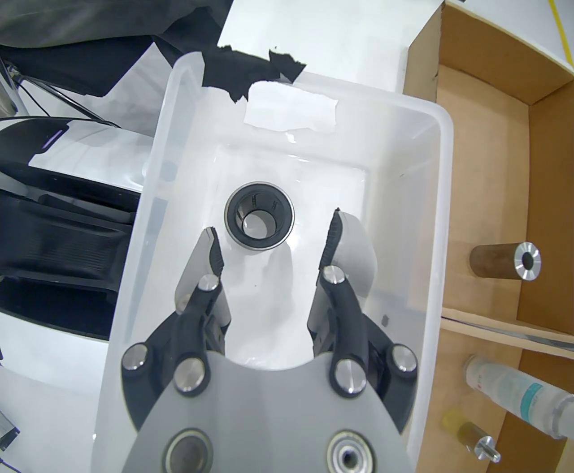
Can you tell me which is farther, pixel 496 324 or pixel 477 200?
pixel 477 200

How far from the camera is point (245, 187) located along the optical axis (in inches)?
6.33

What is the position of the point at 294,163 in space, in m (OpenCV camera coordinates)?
(0.014, -0.072, 0.236)

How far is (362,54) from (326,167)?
16.4 cm

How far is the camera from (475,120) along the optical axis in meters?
0.259

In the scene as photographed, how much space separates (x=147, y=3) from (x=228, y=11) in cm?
12.6

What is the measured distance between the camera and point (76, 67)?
0.338 meters

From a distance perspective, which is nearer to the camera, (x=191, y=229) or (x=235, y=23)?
(x=191, y=229)

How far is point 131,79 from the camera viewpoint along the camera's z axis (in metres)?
0.825

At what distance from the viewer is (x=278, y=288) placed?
22.1 centimetres

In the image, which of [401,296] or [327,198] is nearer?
[401,296]

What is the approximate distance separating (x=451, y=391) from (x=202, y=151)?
385mm

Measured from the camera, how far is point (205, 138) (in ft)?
0.746

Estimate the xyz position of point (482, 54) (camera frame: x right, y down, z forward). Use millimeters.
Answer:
(251, -216, 234)

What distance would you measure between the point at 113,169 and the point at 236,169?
371 millimetres

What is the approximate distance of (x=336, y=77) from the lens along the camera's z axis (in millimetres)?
254

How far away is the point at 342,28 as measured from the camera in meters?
0.261

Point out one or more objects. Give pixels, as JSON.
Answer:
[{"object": "bottle", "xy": [512, 388]}, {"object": "black bearing ring", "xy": [257, 196]}, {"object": "clear plastic bin", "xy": [404, 179]}]
